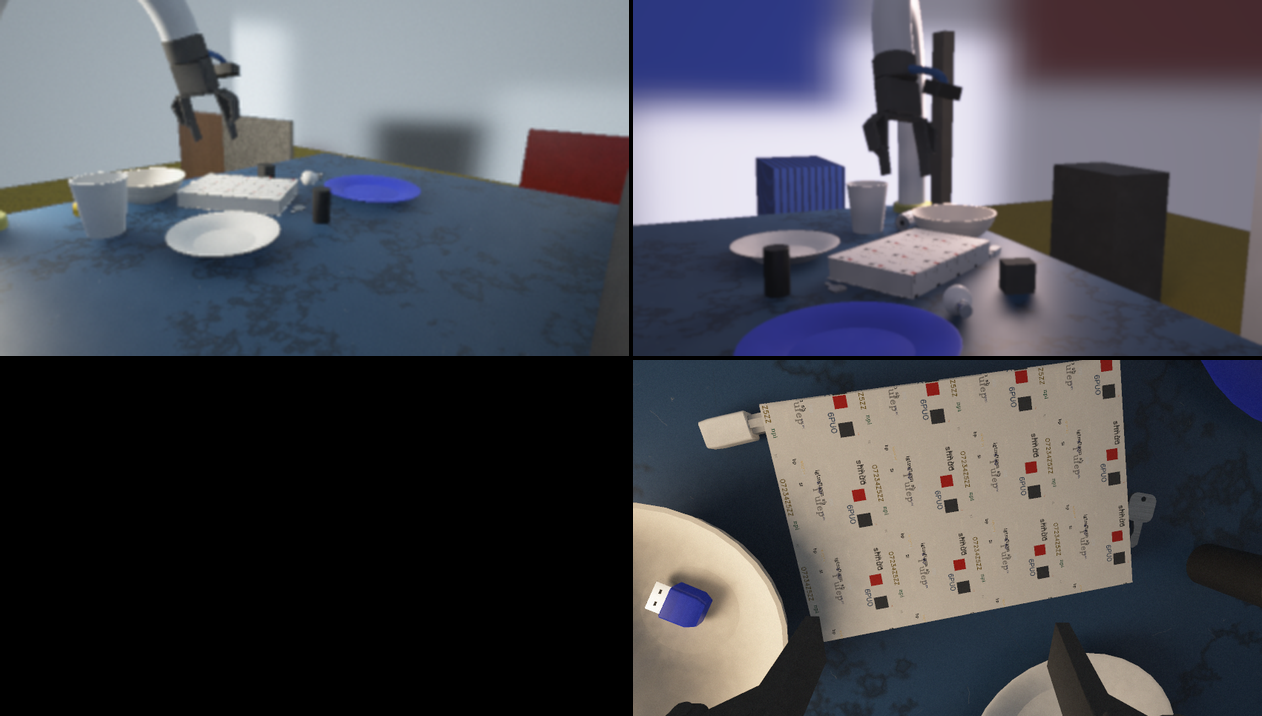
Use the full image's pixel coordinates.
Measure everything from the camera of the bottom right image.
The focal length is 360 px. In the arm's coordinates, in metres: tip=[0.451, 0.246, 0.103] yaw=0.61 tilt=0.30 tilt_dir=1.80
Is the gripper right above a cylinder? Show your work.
Cylinder: at (1227, 571)
Going straight down, the gripper lands at: (923, 567)
Error right in the image ~ 0.217 m
Error up in the image ~ -0.002 m
Image right, in the arm's axes = (cos(yaw), sin(yaw)) = (cos(0.61), sin(0.61)) = (0.820, 0.573)
Image up, in the arm's axes = (-sin(yaw), cos(yaw)) = (-0.573, 0.820)
Move = error right * image right + error up * image up = 0.217 * (0.820, 0.573) + (-0.002) * (-0.573, 0.820) = (0.179, 0.123) m
Goal = tip + move = (0.451, 0.246) + (0.179, 0.123) = (0.630, 0.369) m
Length of the move = sqrt(0.179**2 + 0.123**2) = 0.217 m
Lined up (within 0.02 m)? 0.217 >= 0.02, so no
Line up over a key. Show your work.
Key: at (1140, 513)
Going straight down, the gripper lands at: (923, 567)
Error right in the image ~ 0.168 m
Error up in the image ~ 0.035 m
Image right, in the arm's axes = (cos(yaw), sin(yaw)) = (cos(0.61), sin(0.61)) = (0.820, 0.573)
Image up, in the arm's axes = (-sin(yaw), cos(yaw)) = (-0.573, 0.820)
Move = error right * image right + error up * image up = 0.168 * (0.820, 0.573) + 0.035 * (-0.573, 0.820) = (0.118, 0.125) m
Goal = tip + move = (0.451, 0.246) + (0.118, 0.125) = (0.569, 0.371) m
Length of the move = sqrt(0.118**2 + 0.125**2) = 0.172 m
Lined up already (within 0.02 m)? 0.172 >= 0.02, so no
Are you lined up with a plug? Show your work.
Plug: at (731, 430)
Going straight down, the gripper lands at: (923, 567)
Error right in the image ~ -0.122 m
Error up in the image ~ 0.084 m
Image right, in the arm's axes = (cos(yaw), sin(yaw)) = (cos(0.61), sin(0.61)) = (0.820, 0.573)
Image up, in the arm's axes = (-sin(yaw), cos(yaw)) = (-0.573, 0.820)
Move = error right * image right + error up * image up = -0.122 * (0.820, 0.573) + 0.084 * (-0.573, 0.820) = (-0.148, -0.001) m
Goal = tip + move = (0.451, 0.246) + (-0.148, -0.001) = (0.303, 0.245) m
Length of the move = sqrt((-0.148)**2 + (-0.001)**2) = 0.148 m
Lined up (within 0.02 m)? 0.148 >= 0.02, so no
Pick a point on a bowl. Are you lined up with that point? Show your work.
Bowl: at (727, 624)
Going straight down, the gripper lands at: (923, 567)
Error right in the image ~ -0.138 m
Error up in the image ~ -0.050 m
Image right, in the arm's axes = (cos(yaw), sin(yaw)) = (cos(0.61), sin(0.61)) = (0.820, 0.573)
Image up, in the arm's axes = (-sin(yaw), cos(yaw)) = (-0.573, 0.820)
Move = error right * image right + error up * image up = -0.138 * (0.820, 0.573) + (-0.050) * (-0.573, 0.820) = (-0.085, -0.120) m
Goal = tip + move = (0.451, 0.246) + (-0.085, -0.120) = (0.366, 0.126) m
Length of the move = sqrt((-0.085)**2 + (-0.120)**2) = 0.147 m
Lined up (within 0.02 m)? 0.147 >= 0.02, so no
